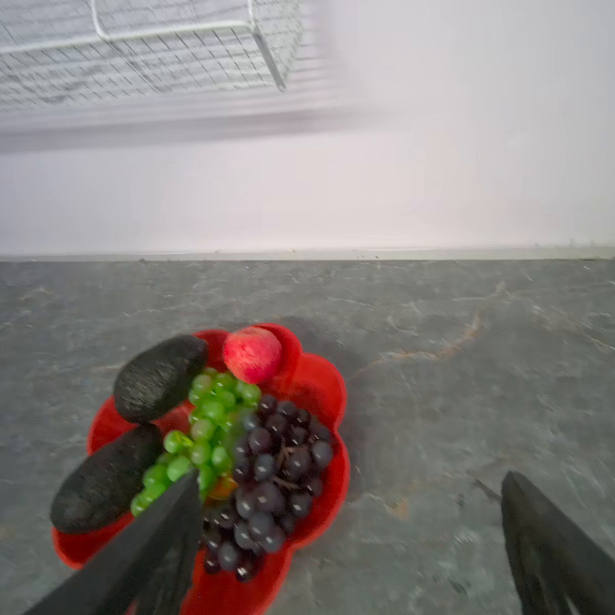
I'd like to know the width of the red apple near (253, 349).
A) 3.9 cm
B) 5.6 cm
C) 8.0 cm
B)
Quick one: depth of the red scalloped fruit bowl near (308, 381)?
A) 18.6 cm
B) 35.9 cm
B)
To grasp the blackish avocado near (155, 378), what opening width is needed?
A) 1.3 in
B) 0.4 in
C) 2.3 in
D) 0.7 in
C)
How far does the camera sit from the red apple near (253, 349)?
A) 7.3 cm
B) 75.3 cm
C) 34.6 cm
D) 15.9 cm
C)
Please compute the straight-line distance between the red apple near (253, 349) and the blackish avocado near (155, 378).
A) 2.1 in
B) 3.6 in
B)
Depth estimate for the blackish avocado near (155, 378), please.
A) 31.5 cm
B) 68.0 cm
A)
